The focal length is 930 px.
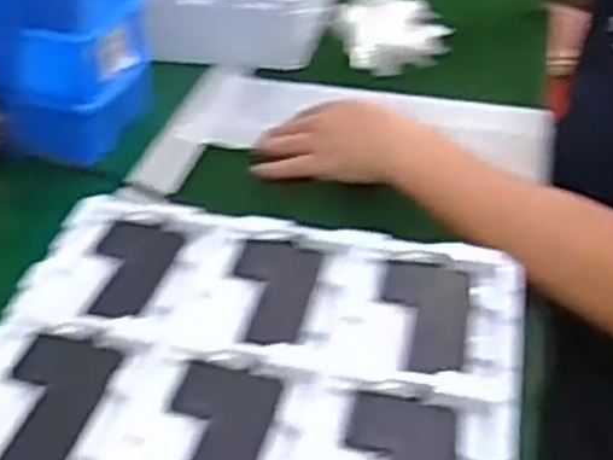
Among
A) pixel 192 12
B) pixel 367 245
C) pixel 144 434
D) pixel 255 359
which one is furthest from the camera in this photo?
pixel 192 12

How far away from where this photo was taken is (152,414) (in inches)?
20.21

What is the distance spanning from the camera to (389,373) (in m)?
0.552

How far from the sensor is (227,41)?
93.7 cm

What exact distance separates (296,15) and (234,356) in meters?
0.482

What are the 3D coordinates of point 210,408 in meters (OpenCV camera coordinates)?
(-0.054, 0.101, 0.520)

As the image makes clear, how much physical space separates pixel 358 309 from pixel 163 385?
0.141m

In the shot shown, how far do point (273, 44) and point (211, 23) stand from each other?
6.6 centimetres

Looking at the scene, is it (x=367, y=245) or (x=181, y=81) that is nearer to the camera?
(x=367, y=245)

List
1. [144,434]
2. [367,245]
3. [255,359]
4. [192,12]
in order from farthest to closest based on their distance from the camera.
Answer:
[192,12] > [367,245] > [255,359] > [144,434]

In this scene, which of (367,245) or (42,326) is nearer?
(42,326)

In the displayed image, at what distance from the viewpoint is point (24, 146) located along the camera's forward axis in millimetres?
779

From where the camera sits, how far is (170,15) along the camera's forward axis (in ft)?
2.983

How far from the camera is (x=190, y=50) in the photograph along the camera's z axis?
3.053 feet

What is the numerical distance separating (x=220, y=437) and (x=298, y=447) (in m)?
0.043

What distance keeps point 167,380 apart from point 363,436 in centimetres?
11.7

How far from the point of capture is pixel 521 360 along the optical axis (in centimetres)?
56.9

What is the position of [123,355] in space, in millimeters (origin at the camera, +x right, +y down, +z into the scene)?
(-110, 75, 552)

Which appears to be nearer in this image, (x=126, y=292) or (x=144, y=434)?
(x=144, y=434)

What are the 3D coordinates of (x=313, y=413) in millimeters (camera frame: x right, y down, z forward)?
(4, 103, 520)

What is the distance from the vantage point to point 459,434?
514 mm

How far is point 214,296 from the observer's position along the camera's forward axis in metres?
0.605

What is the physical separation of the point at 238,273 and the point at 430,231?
0.182 meters
